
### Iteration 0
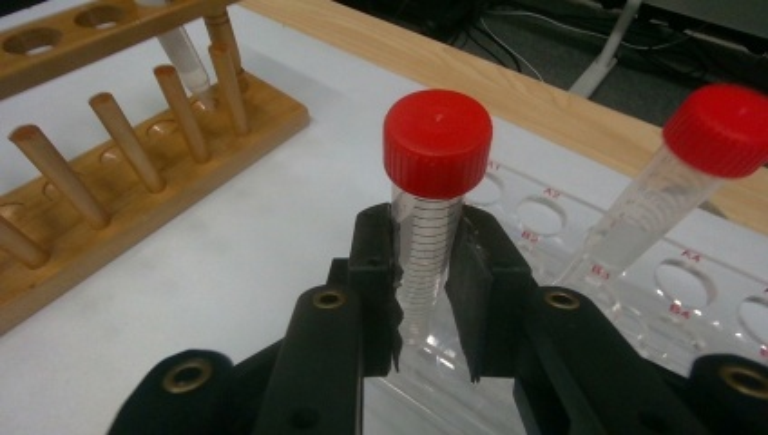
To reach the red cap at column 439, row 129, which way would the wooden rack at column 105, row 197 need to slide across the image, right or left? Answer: Right.
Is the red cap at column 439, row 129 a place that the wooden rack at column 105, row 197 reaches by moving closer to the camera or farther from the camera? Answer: Closer.

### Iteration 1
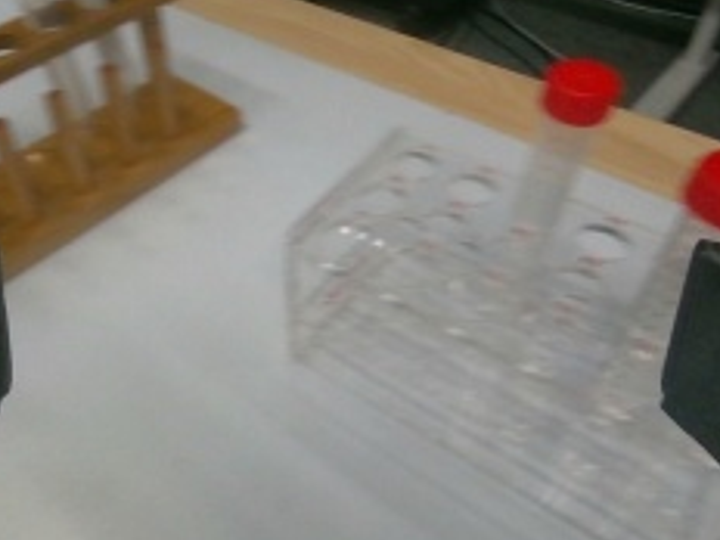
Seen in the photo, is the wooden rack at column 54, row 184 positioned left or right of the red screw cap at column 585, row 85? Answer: Left.
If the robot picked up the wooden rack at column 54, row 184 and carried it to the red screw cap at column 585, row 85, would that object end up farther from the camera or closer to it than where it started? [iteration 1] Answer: Closer.

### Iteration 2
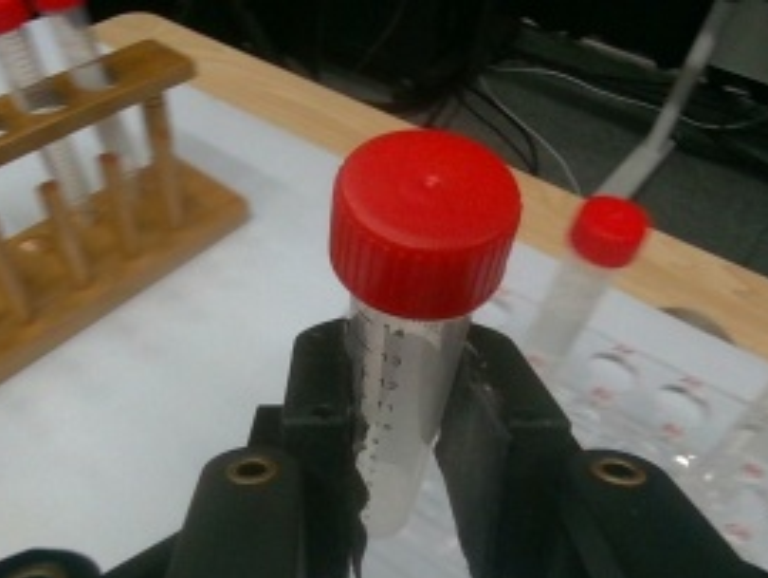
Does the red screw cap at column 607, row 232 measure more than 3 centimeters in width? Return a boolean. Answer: False
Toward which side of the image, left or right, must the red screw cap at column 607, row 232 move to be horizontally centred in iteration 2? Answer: Left.
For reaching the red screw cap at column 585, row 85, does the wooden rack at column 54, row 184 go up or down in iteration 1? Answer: Up.
